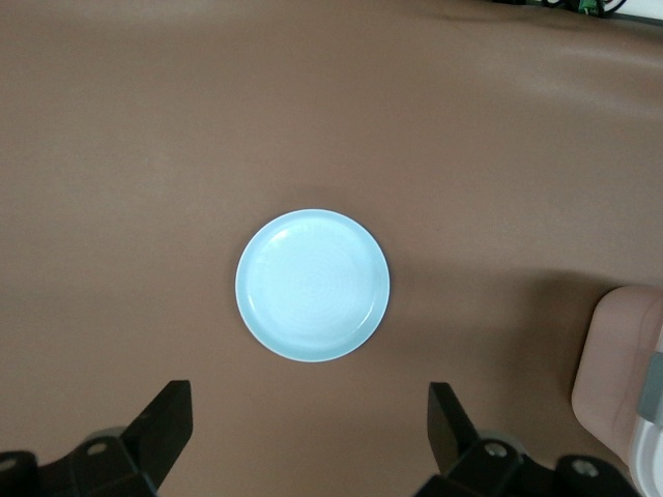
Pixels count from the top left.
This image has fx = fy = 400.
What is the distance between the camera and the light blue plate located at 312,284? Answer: 499 millimetres
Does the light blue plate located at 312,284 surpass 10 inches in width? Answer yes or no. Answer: No
